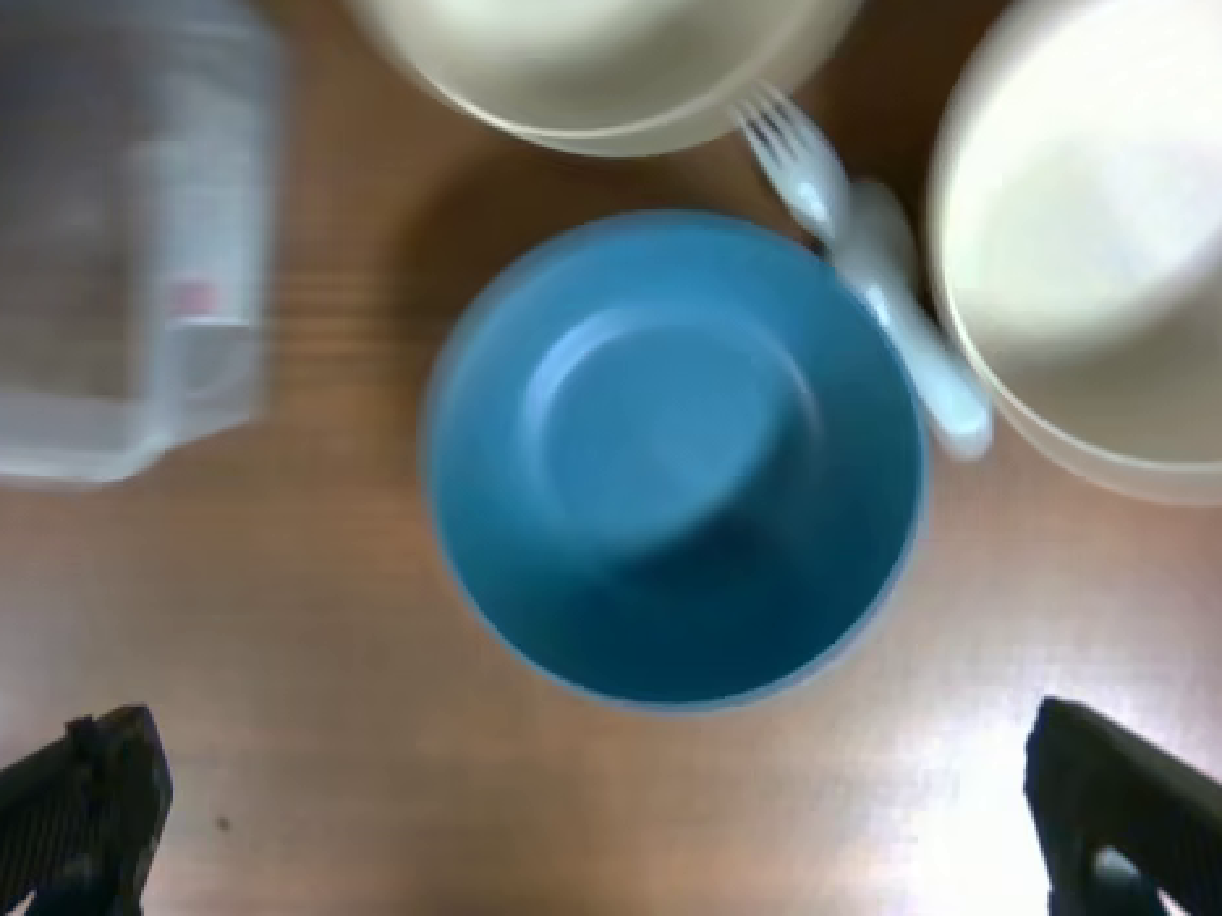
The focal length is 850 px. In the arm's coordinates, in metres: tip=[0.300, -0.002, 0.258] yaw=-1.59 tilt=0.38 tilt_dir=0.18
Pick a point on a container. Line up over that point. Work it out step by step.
Container: at (51, 145)
Where the gripper would land: (626, 490)
Error right in the picture ≈ -0.256 m
Error up in the picture ≈ 0.148 m
Picture right, in the arm's axes = (cos(yaw), sin(yaw)) = (cos(-1.59), sin(-1.59)) = (-0.019, -1.000)
Picture up, in the arm's axes = (-sin(yaw), cos(yaw)) = (1.000, -0.019)
Move = error right × picture right + error up × picture up = -0.256 × (-0.019, -1.000) + 0.148 × (1.000, -0.019) = (0.153, 0.253) m
Goal = tip + move = (0.300, -0.002) + (0.153, 0.253) = (0.453, 0.251) m
Distance to move = √(0.153² + 0.253²) = 0.296 m
Lined up already (within 0.02 m)? 0.296 ≥ 0.02, so no
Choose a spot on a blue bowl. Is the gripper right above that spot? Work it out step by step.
Blue bowl: at (673, 446)
Where the gripper would land: (626, 490)
Error right in the picture ≈ 0.019 m
Error up in the picture ≈ 0.019 m
Picture right, in the arm's axes = (cos(yaw), sin(yaw)) = (cos(-1.59), sin(-1.59)) = (-0.019, -1.000)
Picture up, in the arm's axes = (-sin(yaw), cos(yaw)) = (1.000, -0.019)
Move = error right × picture right + error up × picture up = 0.019 × (-0.019, -1.000) + 0.019 × (1.000, -0.019) = (0.019, -0.019) m
Goal = tip + move = (0.300, -0.002) + (0.019, -0.019) = (0.319, -0.021) m
Distance to move = √(0.019² + (-0.019)²) = 0.027 m
Lined up (within 0.02 m)? 0.027 ≥ 0.02, so no
